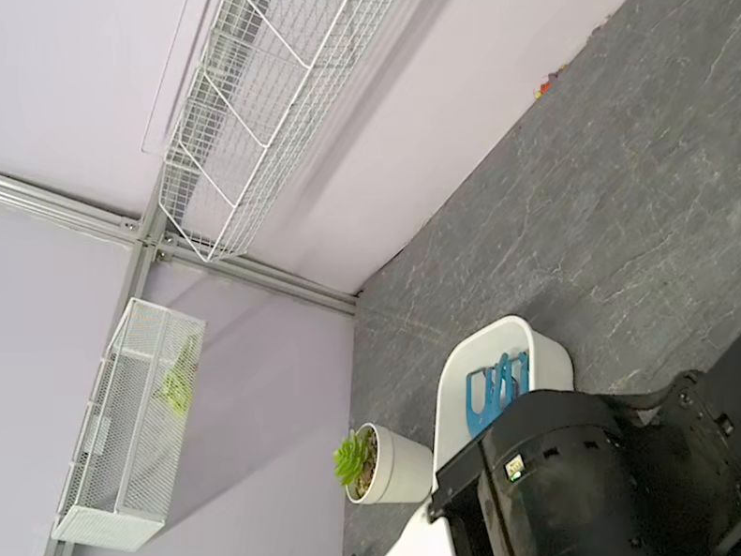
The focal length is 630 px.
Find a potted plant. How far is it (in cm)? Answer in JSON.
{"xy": [378, 462], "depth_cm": 73.8}
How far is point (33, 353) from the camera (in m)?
0.84
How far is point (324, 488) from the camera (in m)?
1.02
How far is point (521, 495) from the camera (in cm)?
22.0
